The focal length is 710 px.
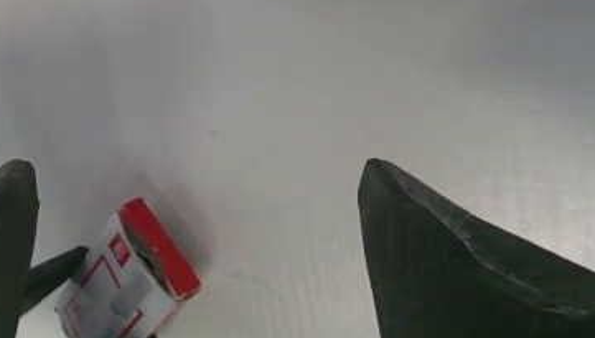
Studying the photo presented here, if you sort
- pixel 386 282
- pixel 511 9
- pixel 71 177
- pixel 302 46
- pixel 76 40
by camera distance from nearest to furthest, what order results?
pixel 386 282, pixel 511 9, pixel 302 46, pixel 76 40, pixel 71 177

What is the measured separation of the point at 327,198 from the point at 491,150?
51 millimetres

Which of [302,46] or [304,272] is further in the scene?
[304,272]

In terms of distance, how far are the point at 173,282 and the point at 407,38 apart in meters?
0.114

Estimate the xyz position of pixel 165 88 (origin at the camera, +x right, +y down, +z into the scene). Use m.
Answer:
(-0.044, -0.027, 0.230)

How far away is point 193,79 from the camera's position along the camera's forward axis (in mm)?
222

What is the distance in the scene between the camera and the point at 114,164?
257mm

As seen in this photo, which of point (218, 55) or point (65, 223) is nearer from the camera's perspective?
point (218, 55)

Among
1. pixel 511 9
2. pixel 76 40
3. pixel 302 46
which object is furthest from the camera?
pixel 76 40

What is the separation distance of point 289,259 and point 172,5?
0.087m

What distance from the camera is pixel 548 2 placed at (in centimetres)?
15.8

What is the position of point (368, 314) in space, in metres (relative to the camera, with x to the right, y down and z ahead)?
(0.019, 0.041, 0.213)

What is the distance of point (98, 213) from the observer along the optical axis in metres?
0.272

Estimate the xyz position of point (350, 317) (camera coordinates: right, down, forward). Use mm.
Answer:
(14, 43, 218)

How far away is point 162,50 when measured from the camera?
0.226 m

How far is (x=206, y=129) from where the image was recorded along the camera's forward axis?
226 mm

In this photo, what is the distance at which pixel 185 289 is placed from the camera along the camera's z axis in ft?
0.781

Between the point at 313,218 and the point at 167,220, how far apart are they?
2.47 inches

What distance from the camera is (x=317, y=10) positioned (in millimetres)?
190

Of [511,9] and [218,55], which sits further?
[218,55]

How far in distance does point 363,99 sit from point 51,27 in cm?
13.0

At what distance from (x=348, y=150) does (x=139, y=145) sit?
8.5 cm

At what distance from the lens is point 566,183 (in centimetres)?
17.0
